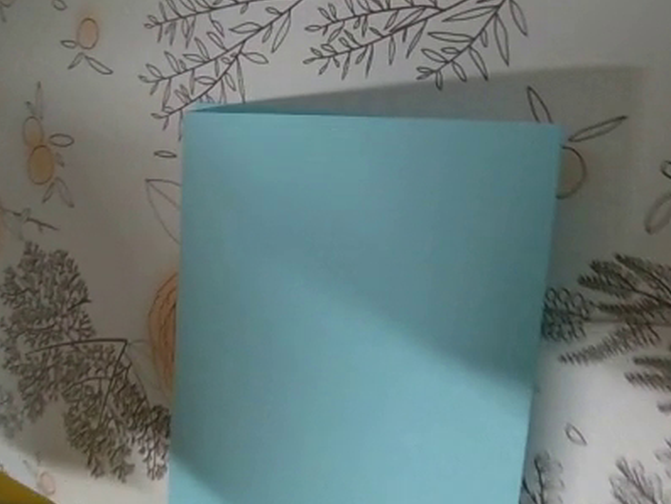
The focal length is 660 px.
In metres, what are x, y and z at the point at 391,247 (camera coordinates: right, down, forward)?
(0.012, -0.001, 0.136)

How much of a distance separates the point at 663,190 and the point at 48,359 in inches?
7.11

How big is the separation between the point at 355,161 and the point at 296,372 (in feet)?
0.17

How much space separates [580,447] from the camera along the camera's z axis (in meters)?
0.12

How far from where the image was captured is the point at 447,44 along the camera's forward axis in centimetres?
12.8

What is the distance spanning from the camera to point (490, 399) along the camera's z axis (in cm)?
12.7

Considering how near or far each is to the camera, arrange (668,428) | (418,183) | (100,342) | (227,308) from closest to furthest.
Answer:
(668,428) → (418,183) → (227,308) → (100,342)

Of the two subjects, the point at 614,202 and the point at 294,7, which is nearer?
the point at 614,202

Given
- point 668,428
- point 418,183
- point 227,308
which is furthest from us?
point 227,308

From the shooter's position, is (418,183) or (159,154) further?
(159,154)

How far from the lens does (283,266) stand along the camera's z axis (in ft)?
0.50

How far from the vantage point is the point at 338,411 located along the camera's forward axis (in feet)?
0.48

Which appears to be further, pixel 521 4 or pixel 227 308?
pixel 227 308

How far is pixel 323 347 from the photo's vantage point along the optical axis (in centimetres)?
14.7

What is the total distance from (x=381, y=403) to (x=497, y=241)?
0.143 feet

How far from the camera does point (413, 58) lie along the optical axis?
0.432ft

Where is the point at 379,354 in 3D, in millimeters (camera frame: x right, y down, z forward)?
(9, 22, 139)

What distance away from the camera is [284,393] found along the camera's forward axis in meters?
0.15

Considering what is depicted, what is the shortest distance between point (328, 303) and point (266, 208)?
27 mm

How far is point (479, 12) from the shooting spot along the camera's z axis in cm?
12.4

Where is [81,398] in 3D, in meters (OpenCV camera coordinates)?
(-0.077, 0.044, 0.200)

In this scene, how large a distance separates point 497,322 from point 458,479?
0.03 metres
